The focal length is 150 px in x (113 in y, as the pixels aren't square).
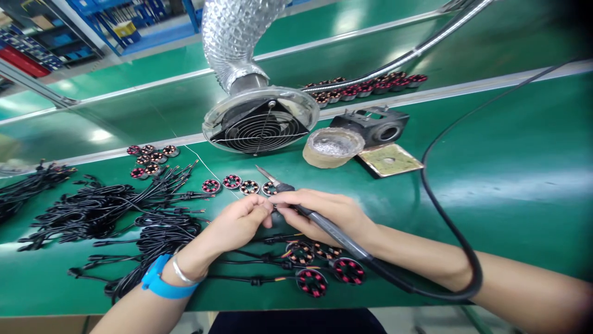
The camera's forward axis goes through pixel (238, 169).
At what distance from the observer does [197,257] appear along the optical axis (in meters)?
0.170

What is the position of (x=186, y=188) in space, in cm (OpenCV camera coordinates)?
(-11.1, 5.5, 31.6)

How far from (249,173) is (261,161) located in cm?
4.3

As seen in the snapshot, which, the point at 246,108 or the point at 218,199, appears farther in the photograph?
the point at 218,199

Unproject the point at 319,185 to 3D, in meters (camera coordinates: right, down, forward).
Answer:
(0.144, 0.038, 0.265)

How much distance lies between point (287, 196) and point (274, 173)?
126 mm

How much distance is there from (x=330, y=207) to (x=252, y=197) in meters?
0.103

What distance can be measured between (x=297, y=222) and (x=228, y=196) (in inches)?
5.48

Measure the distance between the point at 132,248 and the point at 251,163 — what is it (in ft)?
0.985

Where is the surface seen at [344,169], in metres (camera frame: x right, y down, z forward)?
(0.196, 0.001, 0.272)

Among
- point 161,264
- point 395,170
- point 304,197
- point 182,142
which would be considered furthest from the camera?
point 182,142

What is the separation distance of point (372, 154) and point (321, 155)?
10.3 cm

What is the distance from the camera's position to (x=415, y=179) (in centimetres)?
23.8

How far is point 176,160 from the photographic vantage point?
1.237 ft

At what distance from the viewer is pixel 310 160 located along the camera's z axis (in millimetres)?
276

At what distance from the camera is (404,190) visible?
9.05 inches

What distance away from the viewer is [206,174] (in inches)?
12.57

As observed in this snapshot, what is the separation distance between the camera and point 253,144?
0.259 meters

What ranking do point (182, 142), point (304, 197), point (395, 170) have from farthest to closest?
1. point (182, 142)
2. point (395, 170)
3. point (304, 197)

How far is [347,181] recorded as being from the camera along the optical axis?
26.0cm

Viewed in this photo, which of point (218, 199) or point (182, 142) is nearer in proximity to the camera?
point (218, 199)

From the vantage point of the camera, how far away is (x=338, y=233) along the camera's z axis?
0.473 ft
